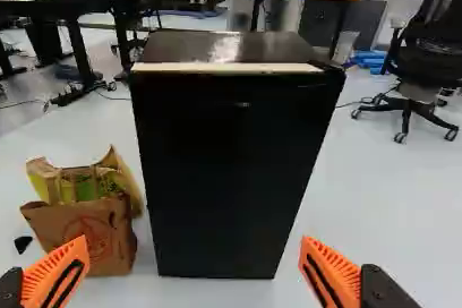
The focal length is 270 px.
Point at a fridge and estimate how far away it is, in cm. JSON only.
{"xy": [237, 168], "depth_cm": 70.3}
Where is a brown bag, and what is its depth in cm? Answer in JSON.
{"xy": [116, 255], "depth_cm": 102.7}
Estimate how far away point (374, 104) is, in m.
2.13
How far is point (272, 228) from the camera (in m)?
0.85
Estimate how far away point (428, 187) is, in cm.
142.6
